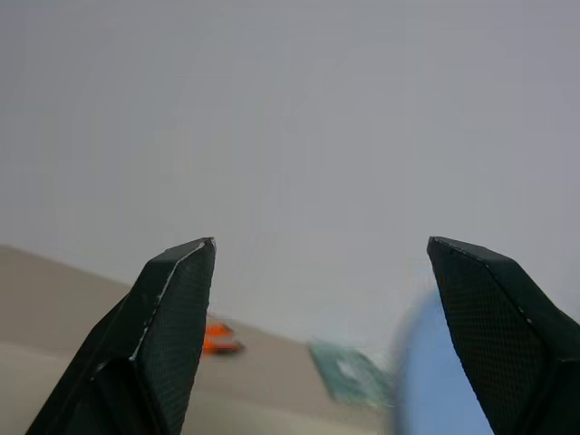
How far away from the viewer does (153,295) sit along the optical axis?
6.5 cm

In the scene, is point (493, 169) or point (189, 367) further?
point (493, 169)

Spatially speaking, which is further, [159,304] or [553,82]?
[553,82]

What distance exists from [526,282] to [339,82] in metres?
0.704

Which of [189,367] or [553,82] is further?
[553,82]

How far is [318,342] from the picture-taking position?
2.600 ft

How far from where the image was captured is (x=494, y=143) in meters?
0.773

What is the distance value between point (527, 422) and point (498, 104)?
85.4 cm

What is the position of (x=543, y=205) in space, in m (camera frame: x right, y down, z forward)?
(0.599, -0.033, 0.837)

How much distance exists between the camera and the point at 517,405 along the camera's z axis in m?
0.064

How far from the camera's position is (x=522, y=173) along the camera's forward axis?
0.800m

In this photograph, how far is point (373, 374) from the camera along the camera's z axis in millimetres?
757

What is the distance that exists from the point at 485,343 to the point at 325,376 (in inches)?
25.15

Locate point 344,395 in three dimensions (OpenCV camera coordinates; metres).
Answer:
(0.094, 0.304, 0.612)

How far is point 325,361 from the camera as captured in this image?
71.4cm

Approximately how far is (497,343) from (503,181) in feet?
2.811

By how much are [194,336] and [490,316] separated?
0.213ft

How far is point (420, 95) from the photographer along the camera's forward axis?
0.739 meters

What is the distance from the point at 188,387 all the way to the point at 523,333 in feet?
0.223

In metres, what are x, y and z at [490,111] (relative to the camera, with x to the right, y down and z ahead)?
(0.430, -0.231, 0.759)

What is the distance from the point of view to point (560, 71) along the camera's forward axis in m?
0.764
